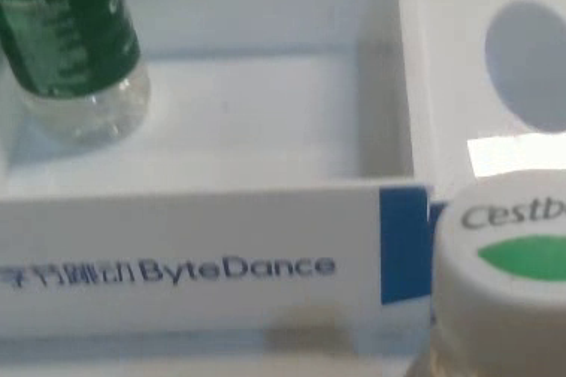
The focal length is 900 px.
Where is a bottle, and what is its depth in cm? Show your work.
Position in the image: (54, 2)
Endpoints: (6, 52), (129, 15)
Apparent span = √((129 − 6)² + (52 − 15)²) = 128 px
Actual span ≈ 5.8 cm
Depth = focal length × actual span ÷ apparent span = 900 × 5.8 ÷ 128 = 40.8 cm
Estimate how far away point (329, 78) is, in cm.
48.3
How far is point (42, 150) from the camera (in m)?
0.45
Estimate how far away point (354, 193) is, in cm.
31.5
